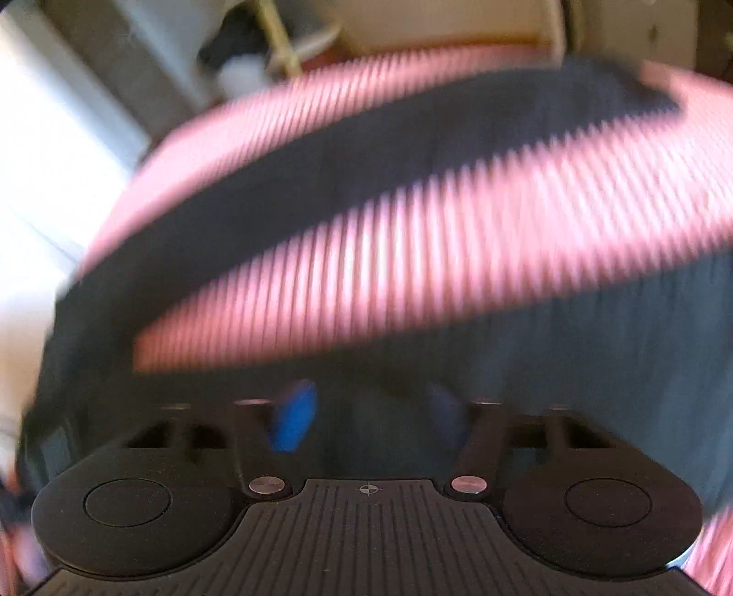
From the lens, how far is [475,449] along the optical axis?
69 millimetres

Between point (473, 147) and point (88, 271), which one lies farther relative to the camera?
point (88, 271)

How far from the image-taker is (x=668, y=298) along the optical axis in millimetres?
150

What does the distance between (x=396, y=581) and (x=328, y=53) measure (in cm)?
166.3

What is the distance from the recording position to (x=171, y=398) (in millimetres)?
252

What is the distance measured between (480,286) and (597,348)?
0.079m

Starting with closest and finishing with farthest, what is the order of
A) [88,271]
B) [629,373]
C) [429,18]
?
[629,373], [88,271], [429,18]

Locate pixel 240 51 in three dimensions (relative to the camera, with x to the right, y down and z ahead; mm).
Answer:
(-598, -1157, 1133)

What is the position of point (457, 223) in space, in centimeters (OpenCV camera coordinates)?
(5.7, -5.9, 22.5)

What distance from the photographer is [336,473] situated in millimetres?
181

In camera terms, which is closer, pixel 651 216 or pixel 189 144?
pixel 651 216

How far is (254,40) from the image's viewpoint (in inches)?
43.81

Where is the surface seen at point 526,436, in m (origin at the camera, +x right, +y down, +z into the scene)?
(0.038, 0.032, 0.076)

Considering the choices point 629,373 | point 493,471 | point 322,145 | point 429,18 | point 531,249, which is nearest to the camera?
point 493,471

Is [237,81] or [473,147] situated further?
[237,81]

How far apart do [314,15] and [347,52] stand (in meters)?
0.250

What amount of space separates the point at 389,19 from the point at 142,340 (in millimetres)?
1511

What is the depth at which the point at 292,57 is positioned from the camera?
1.118 meters

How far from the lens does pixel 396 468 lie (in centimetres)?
17.0

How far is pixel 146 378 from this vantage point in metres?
0.275

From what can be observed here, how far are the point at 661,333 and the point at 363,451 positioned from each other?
18.6cm

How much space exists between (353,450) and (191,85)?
7.823 feet

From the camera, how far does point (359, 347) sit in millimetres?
211
